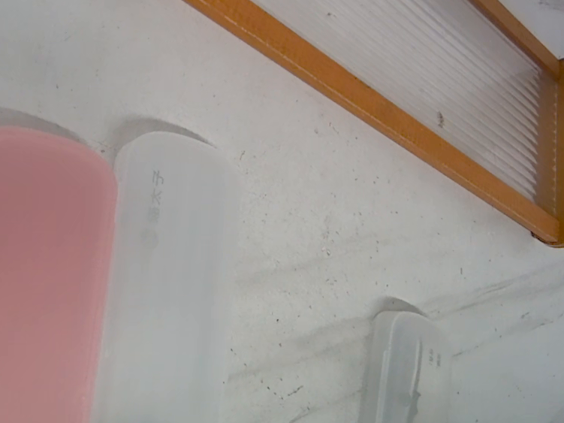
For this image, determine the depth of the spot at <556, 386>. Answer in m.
The camera is 0.574 meters from the spot at <556, 386>.
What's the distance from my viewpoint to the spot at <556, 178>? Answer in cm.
Estimated at 58.4 centimeters.
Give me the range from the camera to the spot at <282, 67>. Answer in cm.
That's 34.6 centimeters.
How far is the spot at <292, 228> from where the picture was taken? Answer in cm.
Around 34.2 centimeters.
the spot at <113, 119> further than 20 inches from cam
Nope
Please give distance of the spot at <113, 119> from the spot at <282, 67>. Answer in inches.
Estimated: 5.3 inches.
